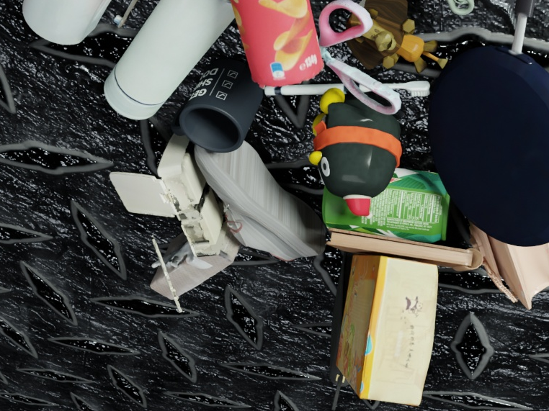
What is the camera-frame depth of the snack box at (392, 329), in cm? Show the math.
Opposite edges: (398, 258), (376, 401)
Actual size parallel to the image plane: about 16.6 cm
Size in the image = sqrt((398 - 376)^2 + (401 - 258)^2) = 145 px
Focal length: about 660 px
Depth = focal length * actual size / size in the image = 660 * 16.6 / 145 = 75.6 cm
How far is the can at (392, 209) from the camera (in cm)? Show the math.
Opposite edges: (322, 193), (449, 209)
Actual size parallel to the image plane: about 15.1 cm
Size in the image = sqrt((449 - 322)^2 + (209 - 193)^2) = 128 px
Depth = focal length * actual size / size in the image = 660 * 15.1 / 128 = 77.9 cm
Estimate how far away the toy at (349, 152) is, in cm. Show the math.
Opposite edges: (393, 115), (348, 208)
Actual size parallel to the image plane: about 11.1 cm
Size in the image = sqrt((393 - 348)^2 + (208 - 115)^2) = 103 px
Depth = focal length * actual size / size in the image = 660 * 11.1 / 103 = 71.1 cm
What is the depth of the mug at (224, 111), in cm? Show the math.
Opposite edges: (244, 62), (197, 145)
Actual size parallel to the image plane: about 10.6 cm
Size in the image = sqrt((244 - 197)^2 + (145 - 62)^2) = 95 px
Depth = focal length * actual size / size in the image = 660 * 10.6 / 95 = 73.6 cm
